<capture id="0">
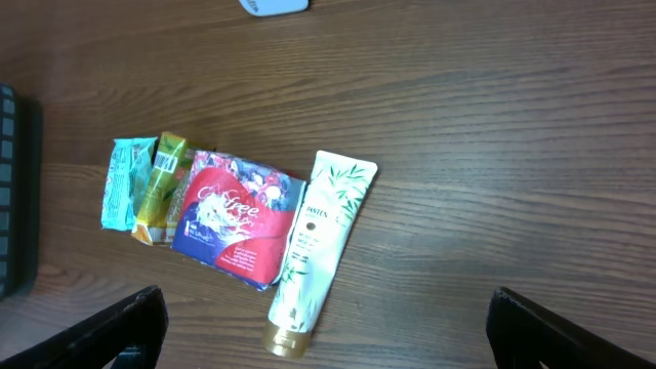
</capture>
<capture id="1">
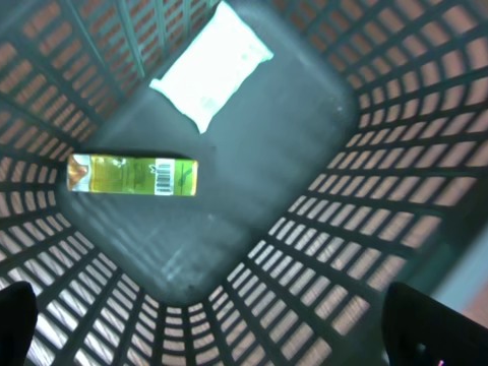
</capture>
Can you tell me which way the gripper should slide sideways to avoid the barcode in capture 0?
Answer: Right
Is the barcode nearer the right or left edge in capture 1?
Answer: Left
